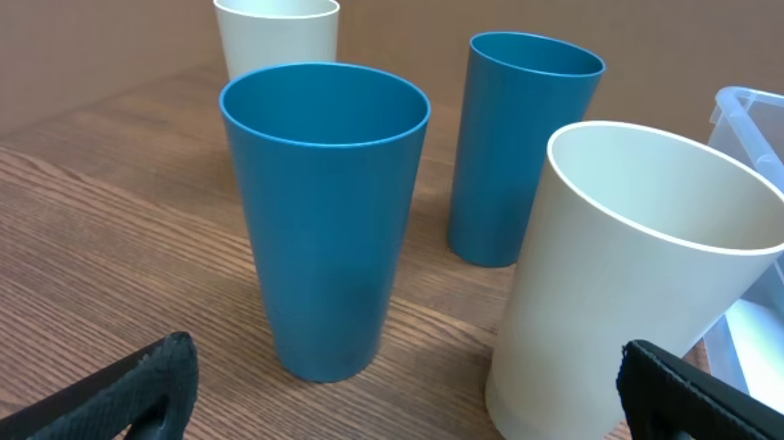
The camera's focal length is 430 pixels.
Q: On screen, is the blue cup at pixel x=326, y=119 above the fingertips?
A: Yes.
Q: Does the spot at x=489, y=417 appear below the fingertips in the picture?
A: Yes.
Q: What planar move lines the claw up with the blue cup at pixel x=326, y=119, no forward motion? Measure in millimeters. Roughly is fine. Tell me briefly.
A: Correction is 47mm left and 9mm up.
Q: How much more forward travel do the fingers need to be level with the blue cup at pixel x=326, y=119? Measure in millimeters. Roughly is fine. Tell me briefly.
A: Roughly 161mm.
